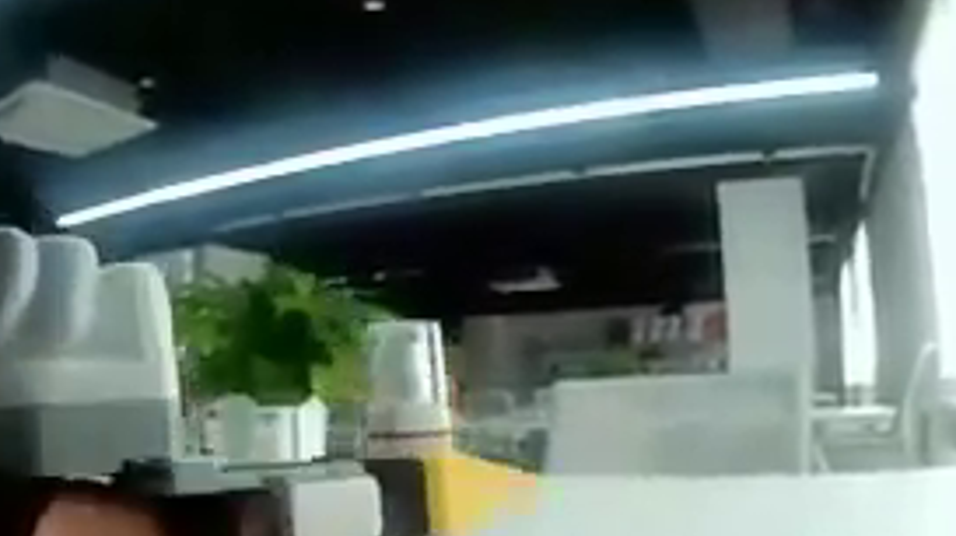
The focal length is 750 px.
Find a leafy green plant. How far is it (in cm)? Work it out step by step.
Position in the image: (274, 341)
Endpoints: (278, 268), (278, 404)
Apparent size = 404 - 268 = 136 px
Physical size ≈ 18.3 cm
Depth = focal length * physical size / apparent size = 750 * 18.3 / 136 = 100.9 cm
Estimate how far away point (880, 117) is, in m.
4.049
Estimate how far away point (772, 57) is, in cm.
349.3
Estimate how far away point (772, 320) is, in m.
4.882
